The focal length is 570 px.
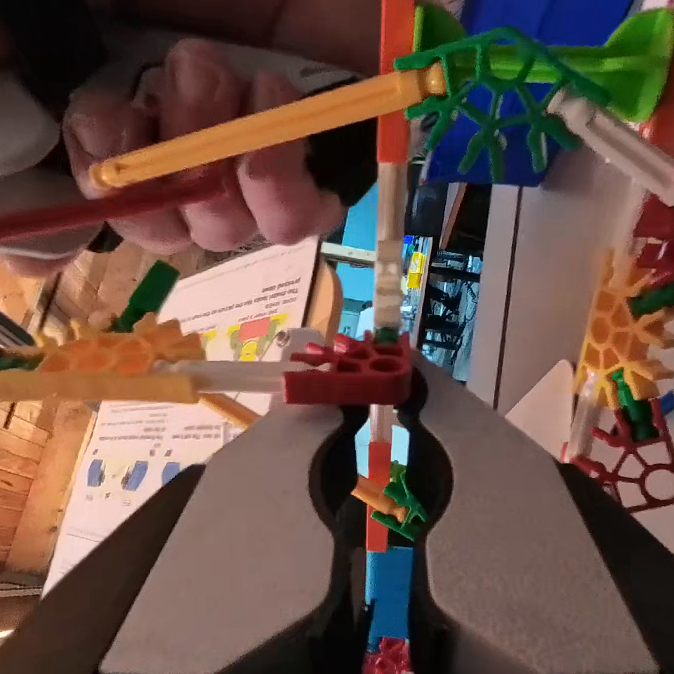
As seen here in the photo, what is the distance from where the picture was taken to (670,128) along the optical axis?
0.363 ft

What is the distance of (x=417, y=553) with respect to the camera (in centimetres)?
7.5

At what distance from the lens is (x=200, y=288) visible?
497 millimetres

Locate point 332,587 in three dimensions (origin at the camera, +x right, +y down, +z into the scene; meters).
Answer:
(0.000, 0.033, 0.069)

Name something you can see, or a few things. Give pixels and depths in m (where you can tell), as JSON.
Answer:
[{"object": "red corner connector", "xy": [355, 368], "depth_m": 0.109}, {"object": "multicoloured construction model", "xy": [503, 89]}]

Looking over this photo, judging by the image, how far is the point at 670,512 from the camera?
0.640ft

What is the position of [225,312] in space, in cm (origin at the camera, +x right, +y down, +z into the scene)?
(-8.4, -1.4, 45.6)

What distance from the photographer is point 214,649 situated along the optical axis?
0.063 m

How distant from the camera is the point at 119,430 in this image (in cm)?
51.2

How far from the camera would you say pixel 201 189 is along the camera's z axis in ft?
0.496

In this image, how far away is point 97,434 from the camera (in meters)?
0.540
